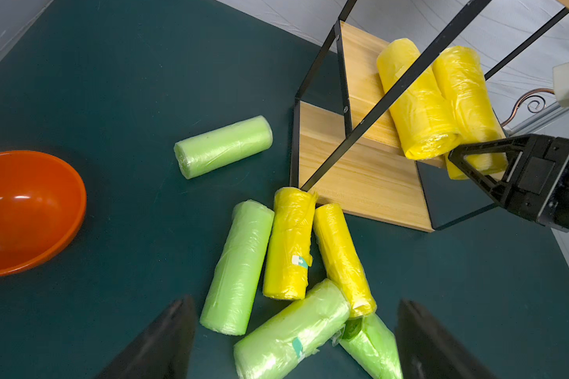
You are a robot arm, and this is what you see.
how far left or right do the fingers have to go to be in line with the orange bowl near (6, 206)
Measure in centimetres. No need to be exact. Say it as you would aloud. Left: twenty-nine centimetres
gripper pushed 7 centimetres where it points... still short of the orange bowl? Yes
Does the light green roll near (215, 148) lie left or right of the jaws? Left
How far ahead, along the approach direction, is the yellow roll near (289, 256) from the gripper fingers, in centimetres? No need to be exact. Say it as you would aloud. Eighteen centimetres
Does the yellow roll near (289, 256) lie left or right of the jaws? Left
